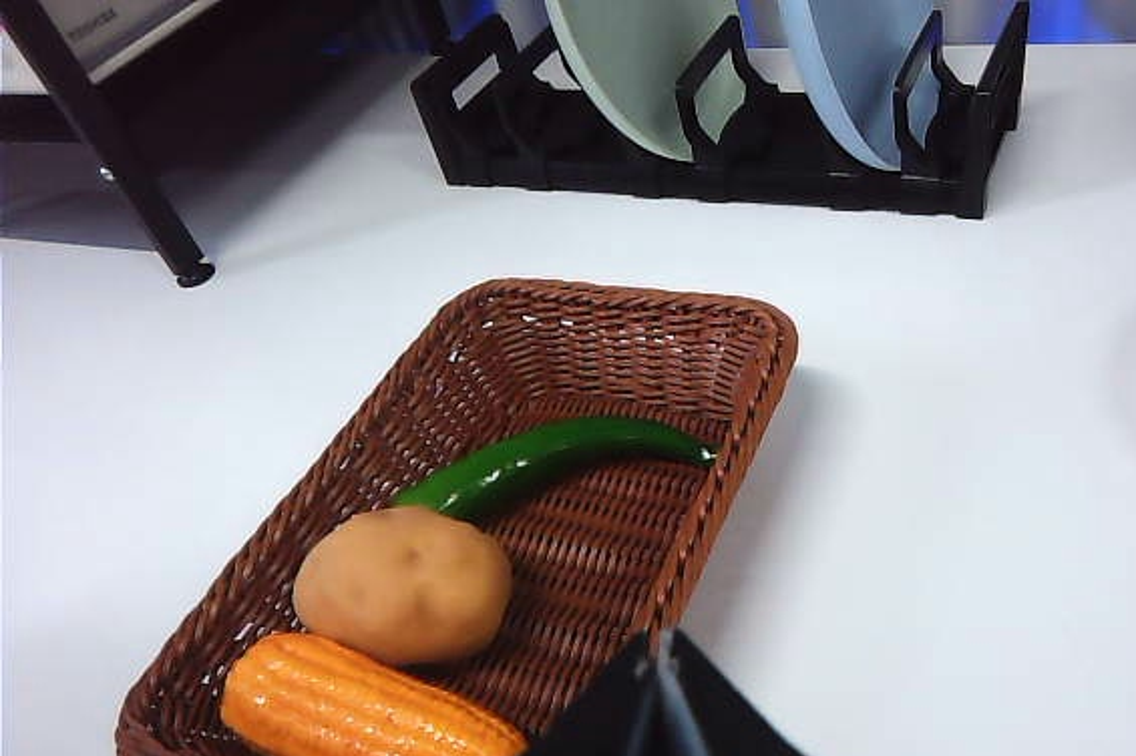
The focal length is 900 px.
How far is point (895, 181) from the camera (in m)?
0.564
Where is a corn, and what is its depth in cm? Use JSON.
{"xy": [314, 704], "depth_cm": 32.7}
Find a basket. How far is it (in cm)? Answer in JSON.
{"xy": [610, 547], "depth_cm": 41.5}
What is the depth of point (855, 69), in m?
0.553
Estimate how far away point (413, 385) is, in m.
0.452
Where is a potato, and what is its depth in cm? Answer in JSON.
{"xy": [409, 584], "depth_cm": 34.3}
